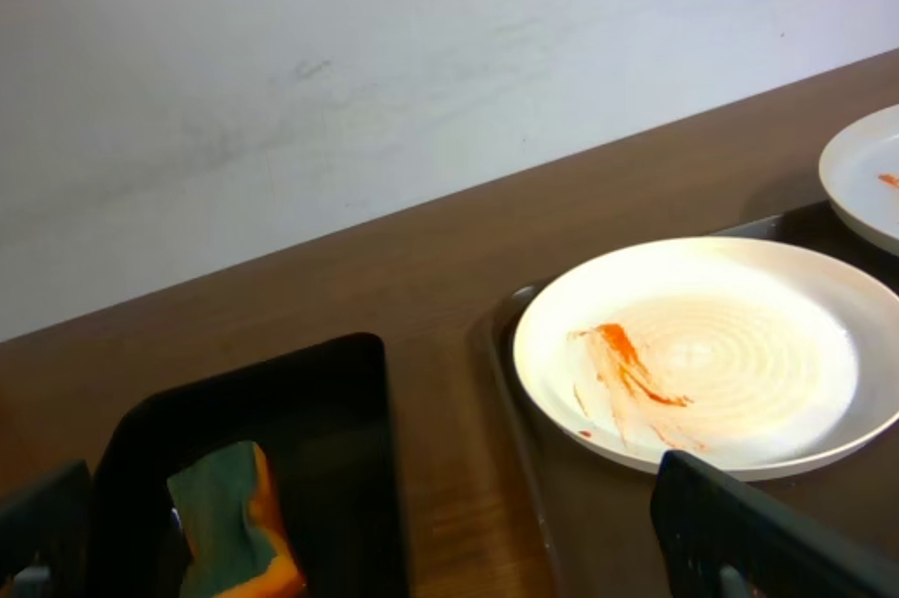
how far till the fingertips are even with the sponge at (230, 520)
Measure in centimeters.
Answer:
I'd say 13.7 cm.
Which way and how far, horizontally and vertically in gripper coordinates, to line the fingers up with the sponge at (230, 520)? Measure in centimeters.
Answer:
Shift 7.6 cm left and 16.5 cm down.
